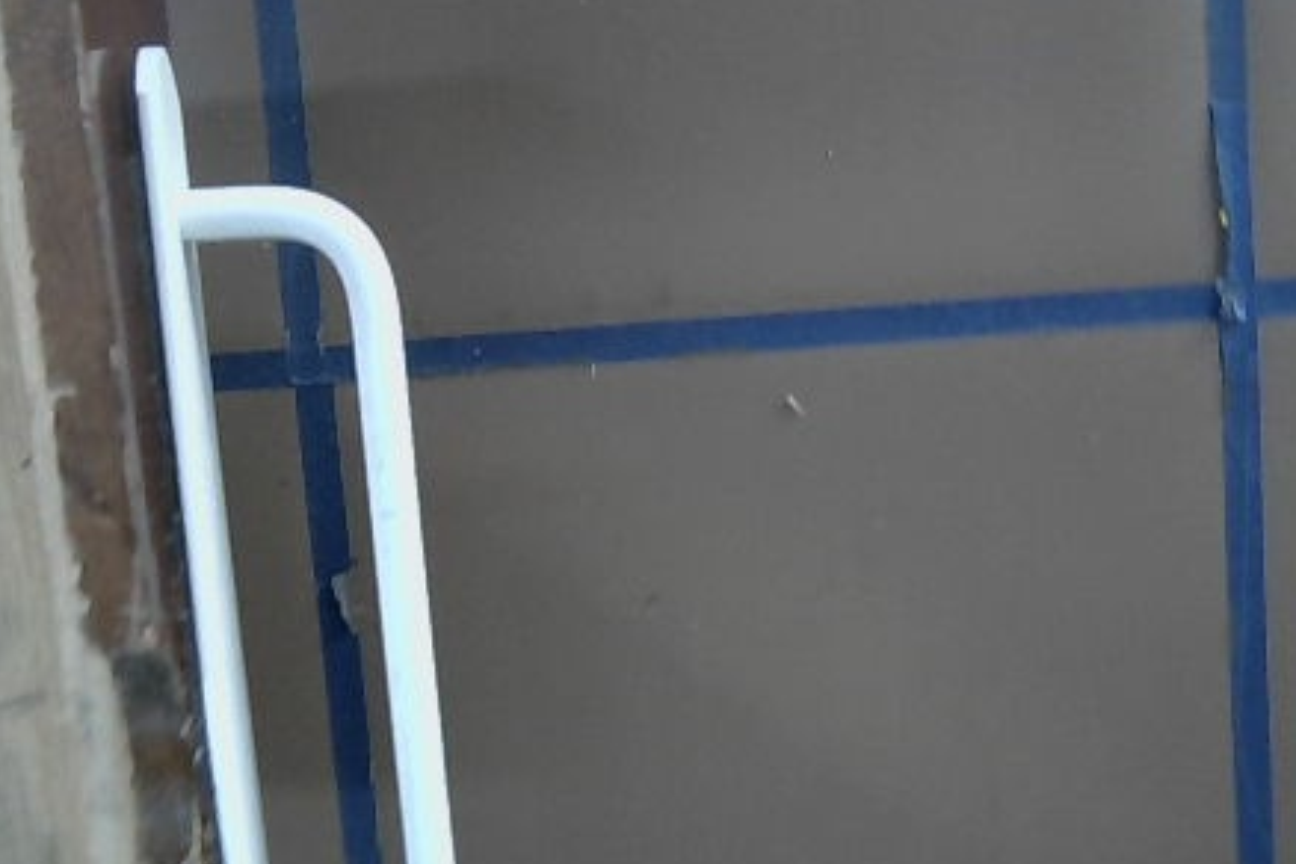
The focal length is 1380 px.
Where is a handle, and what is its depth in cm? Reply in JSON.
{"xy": [190, 220], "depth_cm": 19.6}
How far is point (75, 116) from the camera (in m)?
0.169
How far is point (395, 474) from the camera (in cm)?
20.8
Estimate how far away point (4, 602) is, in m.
0.239
